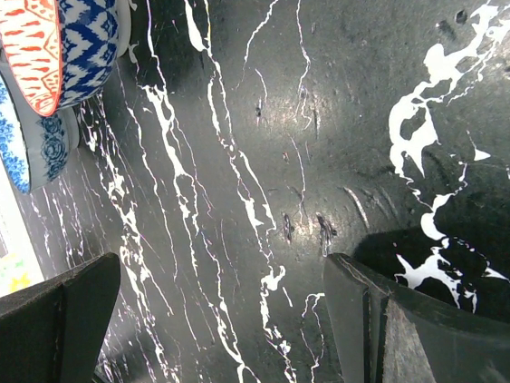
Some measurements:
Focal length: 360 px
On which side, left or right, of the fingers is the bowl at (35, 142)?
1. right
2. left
2. left
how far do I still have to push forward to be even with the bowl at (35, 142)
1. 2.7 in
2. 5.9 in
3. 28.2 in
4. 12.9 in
2. 5.9 in
